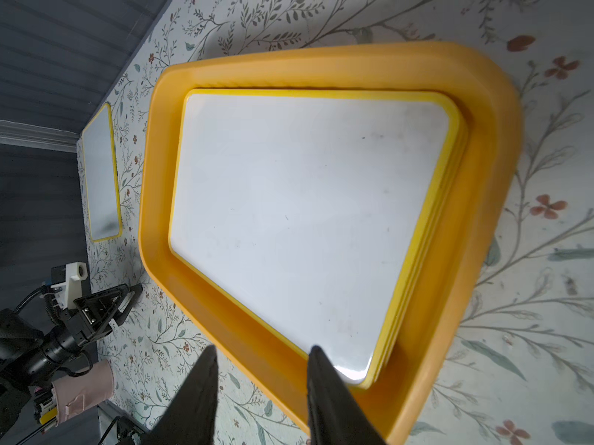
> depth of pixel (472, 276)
14.0 cm
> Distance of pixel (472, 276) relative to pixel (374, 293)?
6.2 cm
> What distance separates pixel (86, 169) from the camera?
64.2 cm
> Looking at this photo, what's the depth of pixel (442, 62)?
14.3 cm
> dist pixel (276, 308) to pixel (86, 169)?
74.2 cm
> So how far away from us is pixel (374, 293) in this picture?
18.8 cm
